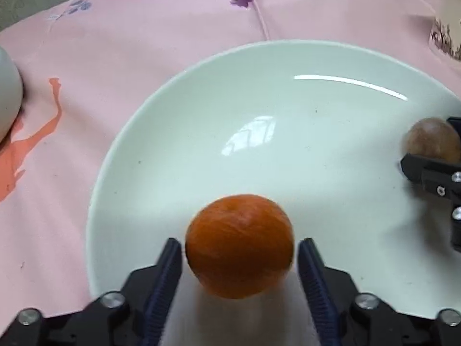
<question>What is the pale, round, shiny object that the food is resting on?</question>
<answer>A plate</answer>
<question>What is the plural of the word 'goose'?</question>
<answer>Geese</answer>
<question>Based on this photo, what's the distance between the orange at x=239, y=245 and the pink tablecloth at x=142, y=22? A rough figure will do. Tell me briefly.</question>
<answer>About 265 mm apart.</answer>
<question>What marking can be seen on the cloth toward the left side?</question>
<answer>There is an irregular orange-red shape on the cloth.</answer>
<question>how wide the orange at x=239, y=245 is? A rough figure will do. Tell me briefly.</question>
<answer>About 40 mm, judging by the image.</answer>
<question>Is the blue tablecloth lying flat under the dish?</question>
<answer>The tablecloth is pink, not blue.</answer>
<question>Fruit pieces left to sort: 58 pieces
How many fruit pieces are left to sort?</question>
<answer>58 pieces</answer>
